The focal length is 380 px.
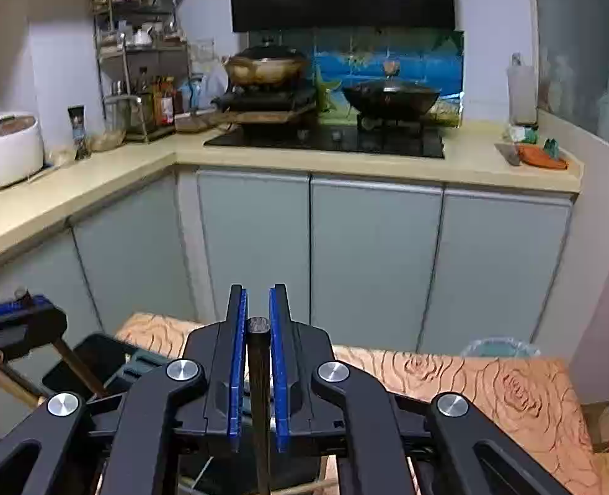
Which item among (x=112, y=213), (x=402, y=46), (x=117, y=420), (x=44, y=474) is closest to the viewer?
(x=44, y=474)

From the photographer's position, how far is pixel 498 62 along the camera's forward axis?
1.190 m

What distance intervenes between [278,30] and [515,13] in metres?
0.963

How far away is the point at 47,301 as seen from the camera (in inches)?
5.47

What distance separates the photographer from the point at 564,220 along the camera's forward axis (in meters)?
0.866

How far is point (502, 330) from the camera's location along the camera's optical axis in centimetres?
107.1

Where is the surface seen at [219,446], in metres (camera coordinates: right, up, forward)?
(-0.016, -0.041, 0.069)

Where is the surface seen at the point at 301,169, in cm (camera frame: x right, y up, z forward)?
(-0.6, 21.5, 103.7)

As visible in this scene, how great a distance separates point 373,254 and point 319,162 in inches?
11.90

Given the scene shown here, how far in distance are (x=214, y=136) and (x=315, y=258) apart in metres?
0.559

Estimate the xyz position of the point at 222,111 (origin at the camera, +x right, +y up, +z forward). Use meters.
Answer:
(-0.262, 0.441, 1.171)

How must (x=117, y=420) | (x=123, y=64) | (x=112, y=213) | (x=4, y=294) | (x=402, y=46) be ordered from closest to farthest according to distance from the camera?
(x=117, y=420), (x=4, y=294), (x=112, y=213), (x=123, y=64), (x=402, y=46)

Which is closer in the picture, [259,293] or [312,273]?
[312,273]

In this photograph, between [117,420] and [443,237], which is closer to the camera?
[117,420]

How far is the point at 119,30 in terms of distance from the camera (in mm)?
1070

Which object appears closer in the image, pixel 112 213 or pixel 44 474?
pixel 44 474

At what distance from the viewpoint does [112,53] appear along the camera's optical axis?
111.3 cm

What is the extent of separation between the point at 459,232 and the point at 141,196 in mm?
895

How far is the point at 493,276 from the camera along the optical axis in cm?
100.4

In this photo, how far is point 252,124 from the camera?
1.373m

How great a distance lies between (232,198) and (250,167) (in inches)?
4.77

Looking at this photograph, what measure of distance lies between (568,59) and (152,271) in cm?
145.3

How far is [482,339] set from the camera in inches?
43.48
